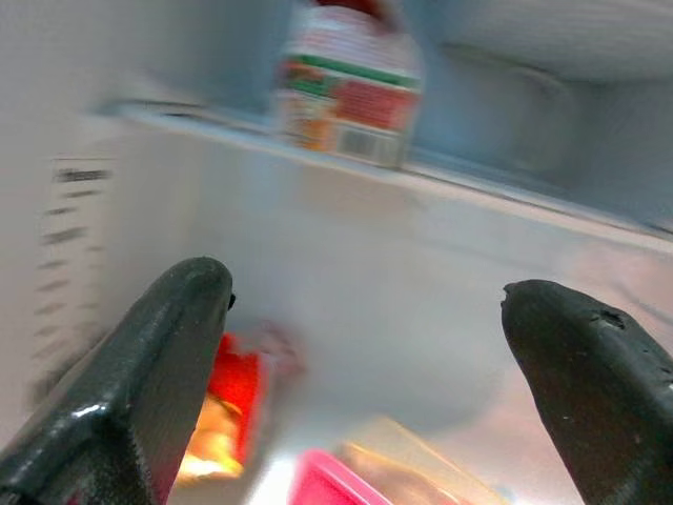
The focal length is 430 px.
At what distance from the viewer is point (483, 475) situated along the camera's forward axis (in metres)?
0.299

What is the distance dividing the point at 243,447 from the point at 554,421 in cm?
17.5

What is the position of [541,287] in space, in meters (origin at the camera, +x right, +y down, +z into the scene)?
(0.043, 0.009, 0.089)

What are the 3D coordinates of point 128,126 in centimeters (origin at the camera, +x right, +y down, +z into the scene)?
(-10.4, -6.0, 21.2)

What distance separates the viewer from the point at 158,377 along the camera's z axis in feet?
0.207

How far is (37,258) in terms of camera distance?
0.175m

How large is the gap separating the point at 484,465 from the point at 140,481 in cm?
30.6

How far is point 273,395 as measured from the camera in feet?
0.955

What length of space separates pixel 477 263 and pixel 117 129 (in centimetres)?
24.4

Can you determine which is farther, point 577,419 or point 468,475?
point 468,475

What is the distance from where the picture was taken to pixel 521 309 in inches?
3.64

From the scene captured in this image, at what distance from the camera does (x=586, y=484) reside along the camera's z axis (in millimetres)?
72

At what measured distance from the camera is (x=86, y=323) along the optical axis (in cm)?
22.5

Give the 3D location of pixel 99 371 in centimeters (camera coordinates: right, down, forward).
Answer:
(-3.3, 1.8, 5.9)

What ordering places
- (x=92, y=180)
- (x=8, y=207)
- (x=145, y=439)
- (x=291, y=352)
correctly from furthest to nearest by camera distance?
1. (x=291, y=352)
2. (x=92, y=180)
3. (x=8, y=207)
4. (x=145, y=439)

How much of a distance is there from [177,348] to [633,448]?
70 millimetres

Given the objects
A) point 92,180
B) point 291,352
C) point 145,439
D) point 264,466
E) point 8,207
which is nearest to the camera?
point 145,439

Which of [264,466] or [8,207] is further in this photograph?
[264,466]

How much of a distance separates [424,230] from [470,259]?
0.041m

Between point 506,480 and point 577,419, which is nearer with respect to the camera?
point 577,419

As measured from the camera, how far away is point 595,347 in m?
0.069

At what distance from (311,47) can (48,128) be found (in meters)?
0.117

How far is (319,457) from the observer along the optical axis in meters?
0.196
